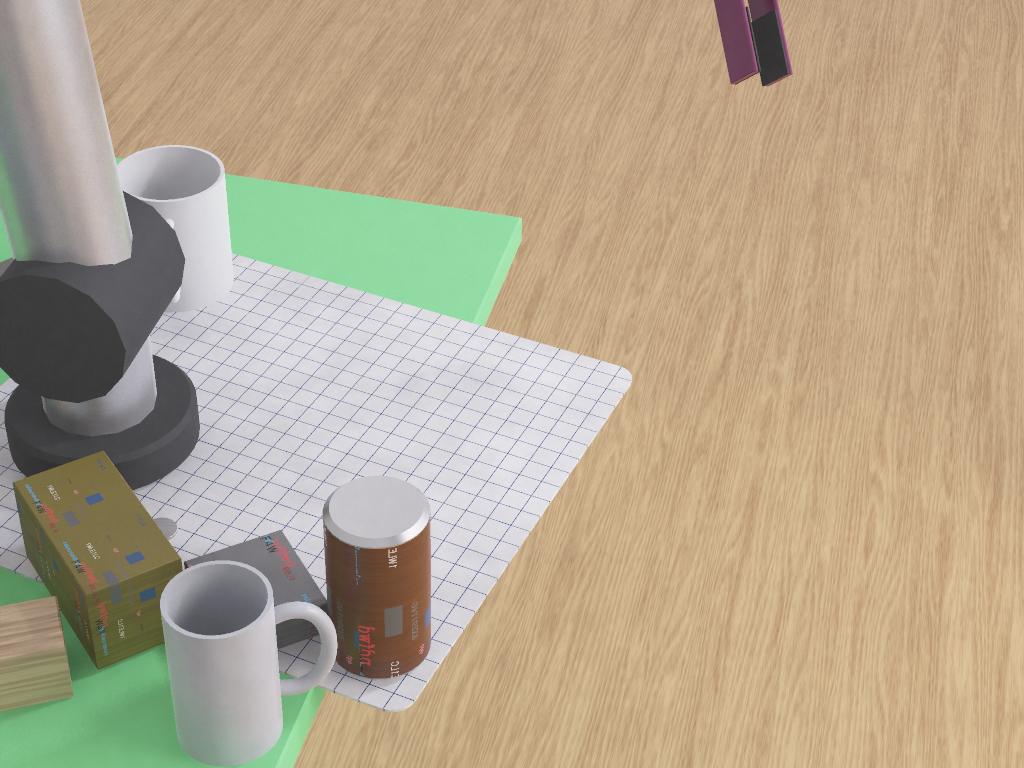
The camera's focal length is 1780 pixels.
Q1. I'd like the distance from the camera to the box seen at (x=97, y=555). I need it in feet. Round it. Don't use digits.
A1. four feet

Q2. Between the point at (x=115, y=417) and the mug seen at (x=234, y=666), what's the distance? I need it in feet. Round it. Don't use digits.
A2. one foot

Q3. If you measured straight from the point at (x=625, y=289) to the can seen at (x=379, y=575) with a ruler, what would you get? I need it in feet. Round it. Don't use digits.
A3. six feet

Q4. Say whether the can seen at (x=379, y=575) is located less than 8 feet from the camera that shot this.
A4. yes

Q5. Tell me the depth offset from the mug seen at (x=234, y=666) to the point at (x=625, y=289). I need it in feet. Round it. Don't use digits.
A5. six feet

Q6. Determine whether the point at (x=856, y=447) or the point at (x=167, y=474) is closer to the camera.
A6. the point at (x=167, y=474)

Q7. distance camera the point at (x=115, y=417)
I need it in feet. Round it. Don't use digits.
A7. four feet

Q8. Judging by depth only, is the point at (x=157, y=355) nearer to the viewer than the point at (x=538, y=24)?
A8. yes

